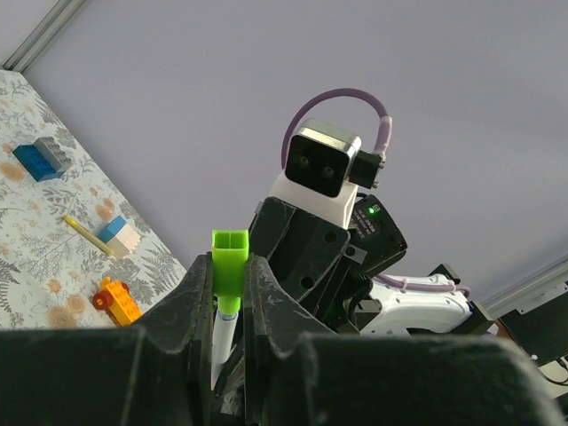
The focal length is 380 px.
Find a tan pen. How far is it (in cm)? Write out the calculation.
Pixel: (88, 235)
Edge pixels: (63, 215), (114, 256)
Size in pixels = sqrt((114 - 63)^2 + (256 - 215)^2) = 65 px
Real size ≈ 10.9 cm
Depth = focal length * real size / size in pixels = 380 * 10.9 / 65 = 63.7 cm
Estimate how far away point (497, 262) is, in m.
0.779
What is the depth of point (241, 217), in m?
0.846
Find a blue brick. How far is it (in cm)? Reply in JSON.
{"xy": [42, 160], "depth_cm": 65.4}
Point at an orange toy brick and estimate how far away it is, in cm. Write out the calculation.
Pixel: (116, 299)
Edge pixels: (109, 314), (128, 289)
Size in pixels = sqrt((128 - 109)^2 + (314 - 289)^2) = 31 px
Real size ≈ 4.5 cm
Depth = focal length * real size / size in pixels = 380 * 4.5 / 31 = 55.2 cm
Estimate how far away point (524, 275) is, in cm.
77.7
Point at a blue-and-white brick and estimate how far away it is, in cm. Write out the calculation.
Pixel: (121, 238)
Edge pixels: (108, 223), (132, 251)
Size in pixels = sqrt((132 - 108)^2 + (251 - 223)^2) = 37 px
Real size ≈ 6.5 cm
Depth = focal length * real size / size in pixels = 380 * 6.5 / 37 = 66.8 cm
